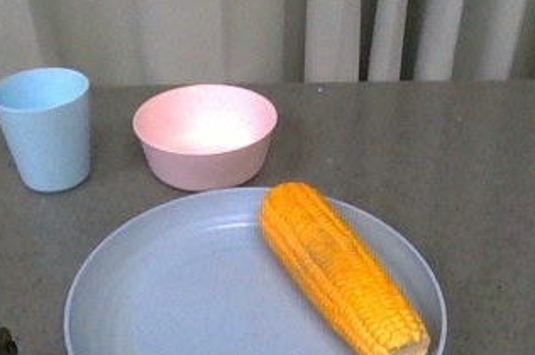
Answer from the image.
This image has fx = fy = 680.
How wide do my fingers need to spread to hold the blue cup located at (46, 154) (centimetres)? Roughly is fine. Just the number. 7
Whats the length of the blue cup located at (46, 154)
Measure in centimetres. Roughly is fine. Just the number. 10
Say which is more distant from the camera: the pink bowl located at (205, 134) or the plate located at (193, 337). pink bowl
